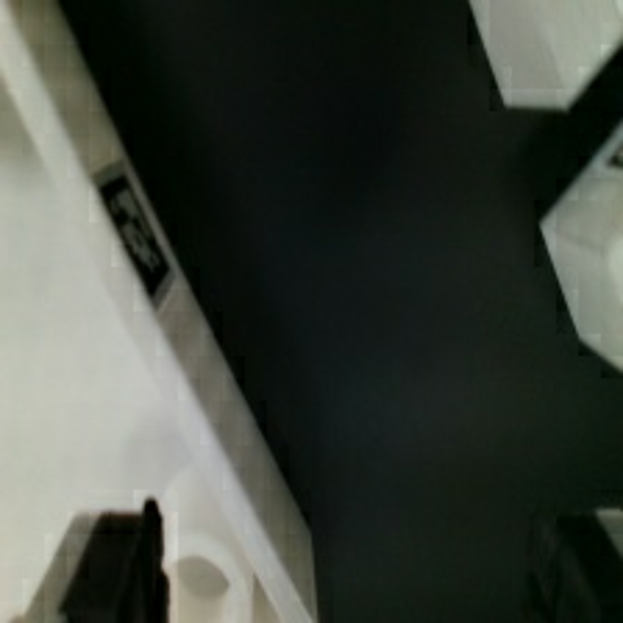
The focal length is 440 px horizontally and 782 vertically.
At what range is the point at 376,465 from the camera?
15.6cm

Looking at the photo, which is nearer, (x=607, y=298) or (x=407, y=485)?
(x=607, y=298)

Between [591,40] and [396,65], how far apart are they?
51mm

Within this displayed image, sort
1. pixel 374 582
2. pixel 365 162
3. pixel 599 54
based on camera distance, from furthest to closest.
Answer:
1. pixel 374 582
2. pixel 365 162
3. pixel 599 54

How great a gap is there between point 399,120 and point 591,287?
0.065 m

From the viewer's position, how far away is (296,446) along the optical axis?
15.1 centimetres

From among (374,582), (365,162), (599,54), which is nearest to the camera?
(599,54)

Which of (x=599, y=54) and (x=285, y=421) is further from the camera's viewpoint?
(x=285, y=421)

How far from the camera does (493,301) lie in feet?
0.497

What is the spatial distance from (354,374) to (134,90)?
0.084 m

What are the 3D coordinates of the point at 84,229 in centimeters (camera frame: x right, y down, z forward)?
(-5.5, -1.0, 10.5)

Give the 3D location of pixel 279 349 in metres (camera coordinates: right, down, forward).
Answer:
(-0.012, 0.008, 0.146)

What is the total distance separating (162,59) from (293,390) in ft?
0.230

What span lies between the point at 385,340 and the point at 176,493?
0.074 meters

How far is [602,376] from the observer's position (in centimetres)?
16.0

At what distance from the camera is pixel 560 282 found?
152 mm

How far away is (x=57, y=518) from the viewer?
0.145 metres

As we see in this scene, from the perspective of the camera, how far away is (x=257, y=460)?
0.459 ft

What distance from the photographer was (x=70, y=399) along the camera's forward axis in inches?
5.50

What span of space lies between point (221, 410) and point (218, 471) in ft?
0.040

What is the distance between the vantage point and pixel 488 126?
0.142 meters

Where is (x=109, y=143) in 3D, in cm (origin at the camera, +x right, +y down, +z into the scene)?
(-5.7, -2.5, 12.2)
